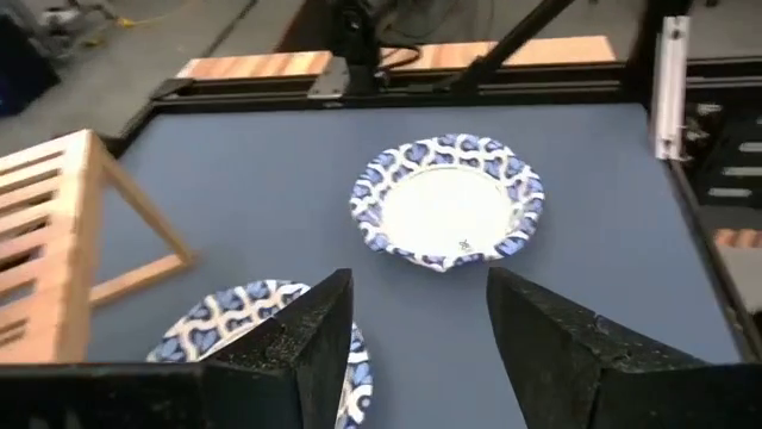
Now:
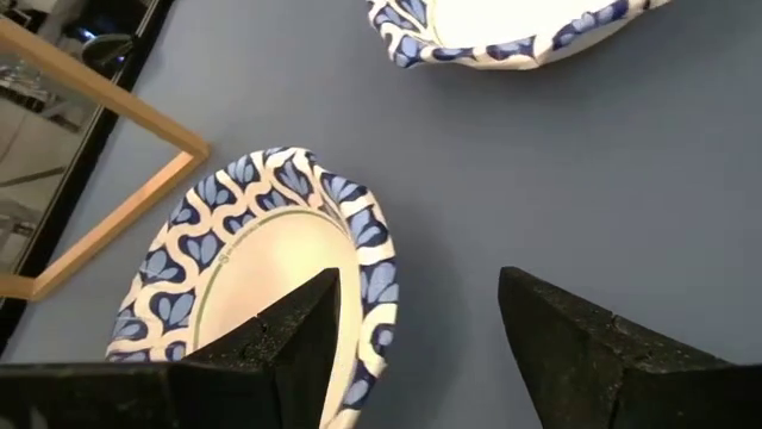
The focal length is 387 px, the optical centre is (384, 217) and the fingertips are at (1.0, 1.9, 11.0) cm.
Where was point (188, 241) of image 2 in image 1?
[196, 333]
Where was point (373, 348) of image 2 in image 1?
[358, 408]
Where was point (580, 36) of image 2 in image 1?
[465, 264]
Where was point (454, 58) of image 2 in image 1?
[404, 256]
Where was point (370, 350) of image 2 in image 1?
[356, 409]
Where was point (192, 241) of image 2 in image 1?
[199, 333]
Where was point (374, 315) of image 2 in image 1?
[359, 390]
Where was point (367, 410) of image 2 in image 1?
out of view
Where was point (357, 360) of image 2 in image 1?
[348, 415]
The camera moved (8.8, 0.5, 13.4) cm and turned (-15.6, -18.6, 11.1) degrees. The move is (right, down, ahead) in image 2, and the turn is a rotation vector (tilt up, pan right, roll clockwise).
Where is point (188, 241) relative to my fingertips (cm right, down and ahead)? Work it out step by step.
Same point in image 1: (196, 333)
Lens distortion: small
With the camera's turn undone = (196, 333) rotated by (15.6, 18.6, -11.1) degrees = (352, 237)
Parallax in x = 352 - 188 = 164 px
Pixels from centre = 352 - 384 = -32 px
Depth = (focal length * move right - pixels from centre * move ahead) / parallax = (387 * 8.8 - (-32) * 13.4) / 164 = (3405.6 - (-428.8)) / 164 = 3834.4 / 164 = 23.4 cm
Right of the camera = (x - centre x) * depth / focal length = (188 - 384) * 23.4 / 387 = -11.9 cm
Down from the camera = (y - centre y) * depth / focal length = (241 - 217) * 23.4 / 387 = 1.5 cm
From the fingertips = (right, down, depth) - fingertips = (-11.9, 1.5, 23.4) - (1.0, 1.9, 11.0) = (-12.9, -0.4, 12.4) cm
Would closing now pinch that exact spot? no
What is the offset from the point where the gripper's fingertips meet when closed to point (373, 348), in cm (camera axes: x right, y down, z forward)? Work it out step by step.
Same point in image 1: (358, 408)
Lens distortion: small
With the camera's turn undone = (358, 408) rotated by (15.6, 18.6, -11.1) degrees = (509, 284)
Parallax in x = 509 - 373 = 136 px
Pixels from centre = 509 - 384 = 125 px
Depth = (focal length * move right - pixels from centre * move ahead) / parallax = (387 * 8.8 - 125 * 13.4) / 136 = (3405.6 - 1675) / 136 = 1730.6 / 136 = 12.7 cm
Right of the camera = (x - centre x) * depth / focal length = (373 - 384) * 12.7 / 387 = -0.4 cm
Down from the camera = (y - centre y) * depth / focal length = (348 - 217) * 12.7 / 387 = 4.3 cm
From the fingertips = (right, down, depth) - fingertips = (-0.4, 4.3, 12.7) - (1.0, 1.9, 11.0) = (-1.4, 2.4, 1.7) cm
Would closing now pinch that exact spot? no
